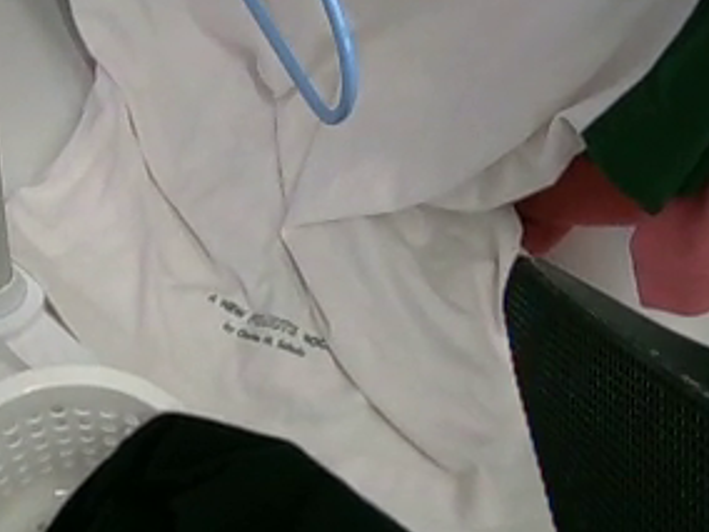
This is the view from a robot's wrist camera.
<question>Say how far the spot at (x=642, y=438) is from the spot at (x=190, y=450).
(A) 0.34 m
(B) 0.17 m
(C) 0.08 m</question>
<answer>(A) 0.34 m</answer>
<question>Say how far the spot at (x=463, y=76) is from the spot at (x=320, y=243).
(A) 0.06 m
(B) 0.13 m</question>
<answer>(B) 0.13 m</answer>
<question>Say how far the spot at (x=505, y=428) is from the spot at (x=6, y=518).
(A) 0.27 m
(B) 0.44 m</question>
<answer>(A) 0.27 m</answer>
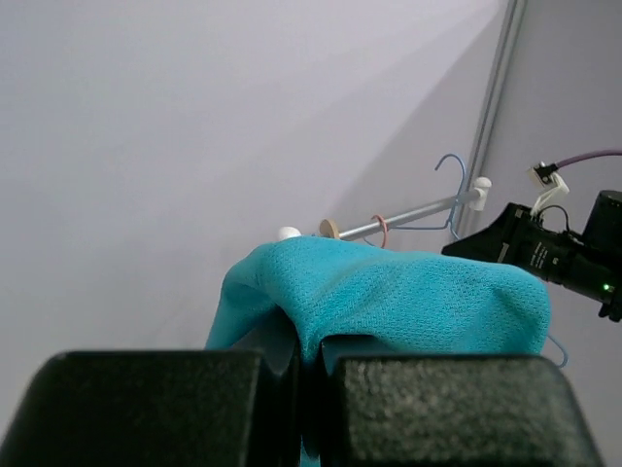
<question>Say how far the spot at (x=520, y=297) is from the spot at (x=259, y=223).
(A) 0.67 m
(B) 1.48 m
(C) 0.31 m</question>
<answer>(A) 0.67 m</answer>
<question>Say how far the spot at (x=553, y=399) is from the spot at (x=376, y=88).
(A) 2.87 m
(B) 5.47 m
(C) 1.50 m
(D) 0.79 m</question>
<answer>(D) 0.79 m</answer>
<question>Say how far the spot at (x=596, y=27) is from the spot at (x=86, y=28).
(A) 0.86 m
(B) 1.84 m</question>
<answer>(A) 0.86 m</answer>
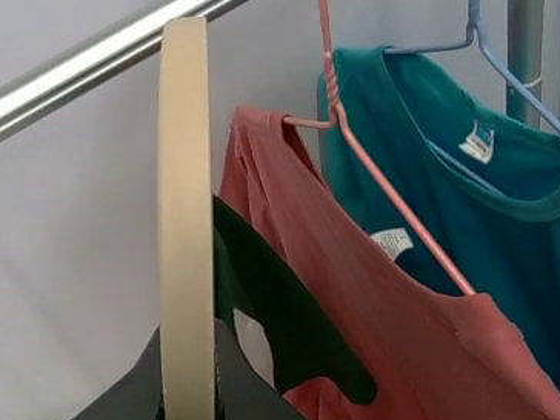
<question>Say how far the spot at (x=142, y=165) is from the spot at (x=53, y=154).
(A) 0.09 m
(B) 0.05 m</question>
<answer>(A) 0.09 m</answer>
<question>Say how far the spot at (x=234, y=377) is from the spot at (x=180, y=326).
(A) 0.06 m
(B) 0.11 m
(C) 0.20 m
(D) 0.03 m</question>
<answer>(D) 0.03 m</answer>
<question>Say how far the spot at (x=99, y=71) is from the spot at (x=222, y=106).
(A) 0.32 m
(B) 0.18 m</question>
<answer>(A) 0.32 m</answer>
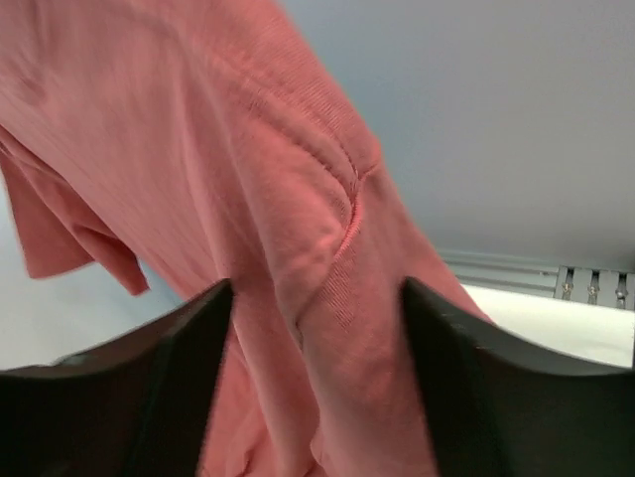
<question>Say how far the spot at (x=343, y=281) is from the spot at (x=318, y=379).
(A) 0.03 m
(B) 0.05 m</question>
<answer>(A) 0.03 m</answer>
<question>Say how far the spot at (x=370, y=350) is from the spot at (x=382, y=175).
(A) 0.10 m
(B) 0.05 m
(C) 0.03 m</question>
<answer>(B) 0.05 m</answer>
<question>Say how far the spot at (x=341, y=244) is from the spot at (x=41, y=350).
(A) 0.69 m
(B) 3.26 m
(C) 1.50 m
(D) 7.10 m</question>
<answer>(A) 0.69 m</answer>
